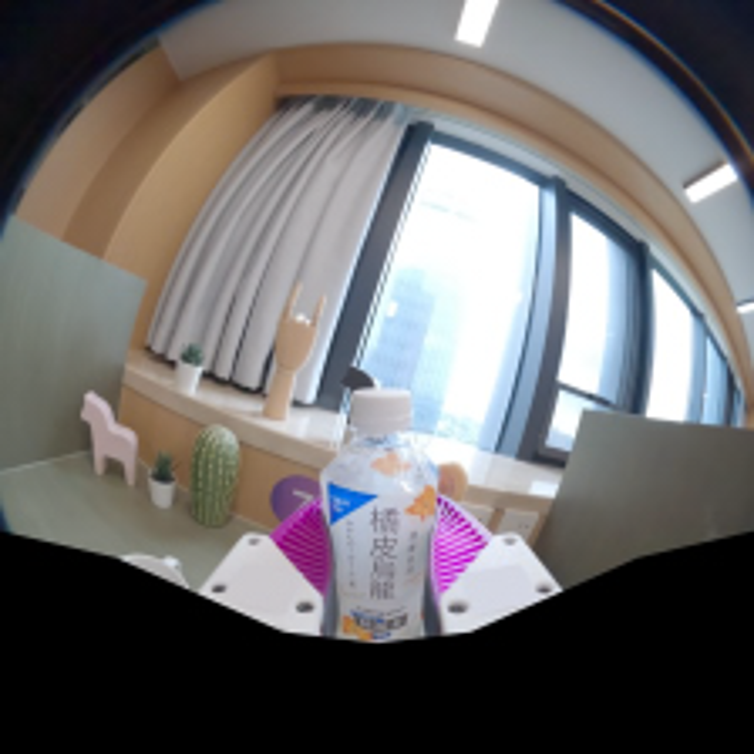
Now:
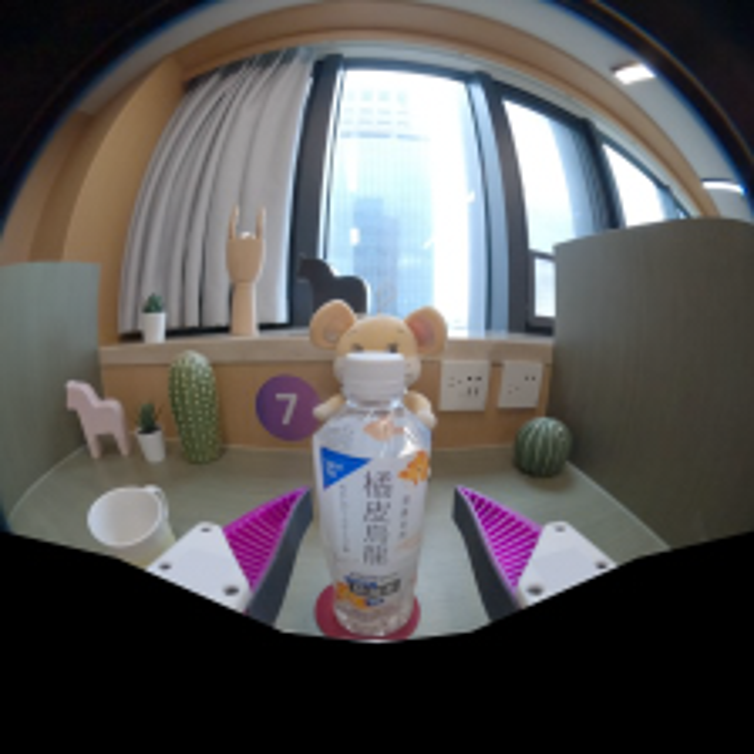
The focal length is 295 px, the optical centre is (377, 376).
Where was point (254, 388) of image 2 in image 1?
[274, 478]
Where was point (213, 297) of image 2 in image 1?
[251, 357]
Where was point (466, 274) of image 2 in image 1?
[491, 392]
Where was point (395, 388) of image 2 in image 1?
moved
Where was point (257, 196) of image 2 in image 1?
[318, 268]
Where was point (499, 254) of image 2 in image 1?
[528, 380]
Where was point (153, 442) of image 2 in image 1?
[164, 491]
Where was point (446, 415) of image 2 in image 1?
hidden
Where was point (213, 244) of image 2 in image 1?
[264, 303]
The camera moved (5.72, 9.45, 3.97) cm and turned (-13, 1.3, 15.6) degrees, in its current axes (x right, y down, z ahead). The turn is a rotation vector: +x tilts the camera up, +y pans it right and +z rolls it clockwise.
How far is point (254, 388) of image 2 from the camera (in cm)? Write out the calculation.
In image 1: (274, 478)
Lens distortion: too large to triangulate
Depth by eye ≈ 47.9 cm
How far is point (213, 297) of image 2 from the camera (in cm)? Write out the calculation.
In image 1: (251, 357)
Lens distortion: too large to triangulate
Depth by eye ≈ 70.1 cm
